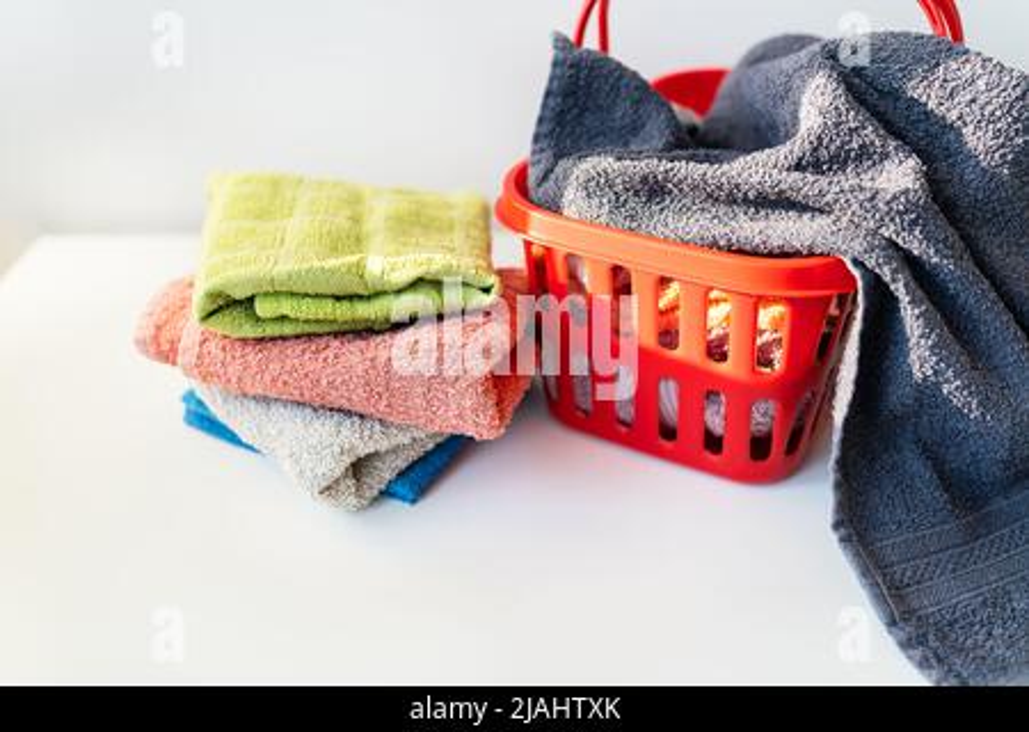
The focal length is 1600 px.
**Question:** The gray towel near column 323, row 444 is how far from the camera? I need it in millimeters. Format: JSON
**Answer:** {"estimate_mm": 1005}

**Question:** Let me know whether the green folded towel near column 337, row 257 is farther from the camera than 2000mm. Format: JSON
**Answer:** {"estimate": false}

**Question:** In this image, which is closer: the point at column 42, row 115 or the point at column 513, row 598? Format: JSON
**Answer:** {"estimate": "point at column 513, row 598"}

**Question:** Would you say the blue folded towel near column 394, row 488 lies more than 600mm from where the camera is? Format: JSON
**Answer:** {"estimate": true}

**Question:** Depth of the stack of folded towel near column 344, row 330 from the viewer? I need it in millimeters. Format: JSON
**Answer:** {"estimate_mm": 1011}

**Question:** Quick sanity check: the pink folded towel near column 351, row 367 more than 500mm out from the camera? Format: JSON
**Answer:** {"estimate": true}

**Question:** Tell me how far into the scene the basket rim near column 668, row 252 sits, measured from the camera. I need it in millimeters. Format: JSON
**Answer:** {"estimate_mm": 969}

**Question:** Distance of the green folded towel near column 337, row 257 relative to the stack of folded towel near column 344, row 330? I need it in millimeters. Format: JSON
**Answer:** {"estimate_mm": 48}

